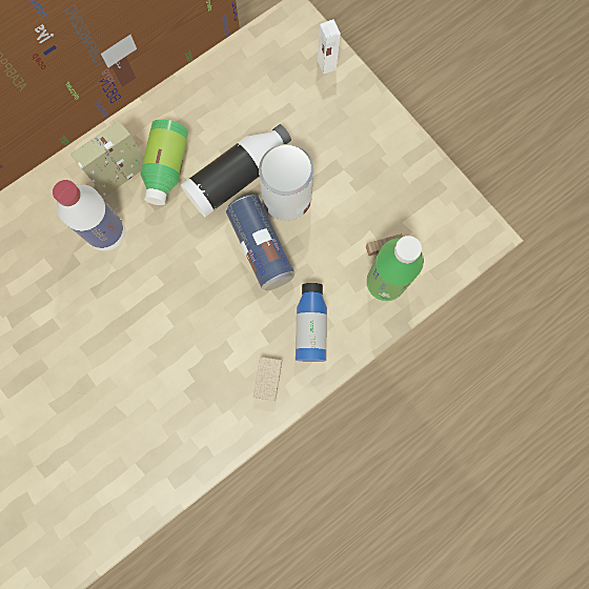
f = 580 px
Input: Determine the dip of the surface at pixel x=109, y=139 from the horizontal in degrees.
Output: 1
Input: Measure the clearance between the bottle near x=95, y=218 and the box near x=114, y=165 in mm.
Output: 27
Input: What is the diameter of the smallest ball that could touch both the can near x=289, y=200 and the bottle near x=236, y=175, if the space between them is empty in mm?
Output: 8
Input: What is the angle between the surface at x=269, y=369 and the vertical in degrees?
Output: 90
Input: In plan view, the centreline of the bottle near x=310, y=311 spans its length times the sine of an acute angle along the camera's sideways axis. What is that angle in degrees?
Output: 2
